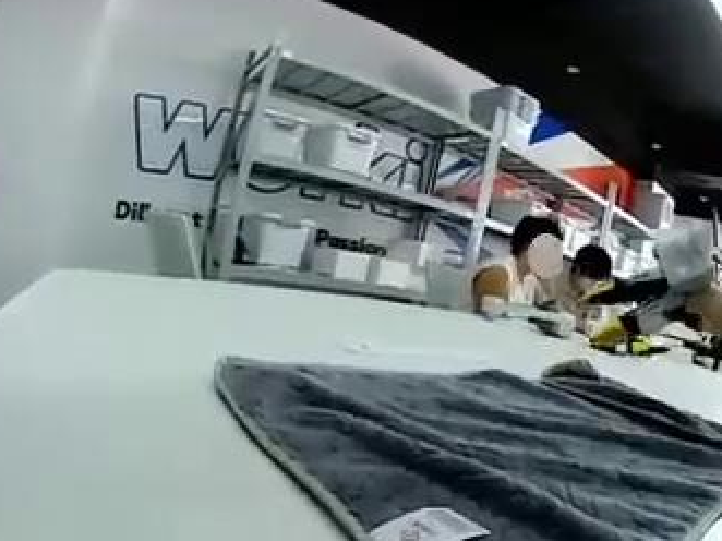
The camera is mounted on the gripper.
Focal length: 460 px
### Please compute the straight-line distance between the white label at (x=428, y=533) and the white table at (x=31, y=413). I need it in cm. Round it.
about 25 centimetres

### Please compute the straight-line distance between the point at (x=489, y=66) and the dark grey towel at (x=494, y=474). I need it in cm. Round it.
about 378 centimetres

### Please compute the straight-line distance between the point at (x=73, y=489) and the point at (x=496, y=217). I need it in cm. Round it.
about 343 centimetres

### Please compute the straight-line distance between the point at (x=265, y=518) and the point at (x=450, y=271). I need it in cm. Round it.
about 210 centimetres

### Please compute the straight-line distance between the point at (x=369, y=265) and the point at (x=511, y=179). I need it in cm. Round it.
about 176 centimetres

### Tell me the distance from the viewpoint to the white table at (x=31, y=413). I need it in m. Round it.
about 0.23 metres

